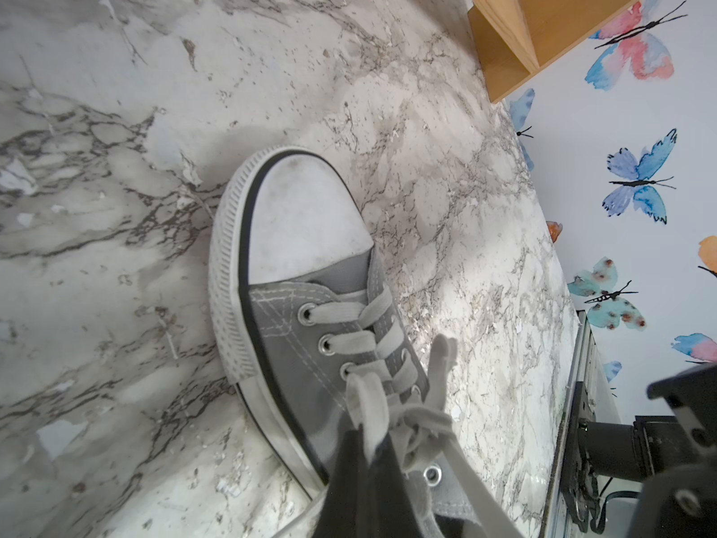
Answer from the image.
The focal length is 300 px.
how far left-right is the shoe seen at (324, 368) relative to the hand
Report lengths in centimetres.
1.7 centimetres to the left or so.
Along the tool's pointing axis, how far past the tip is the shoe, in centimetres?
3.9 centimetres ahead.
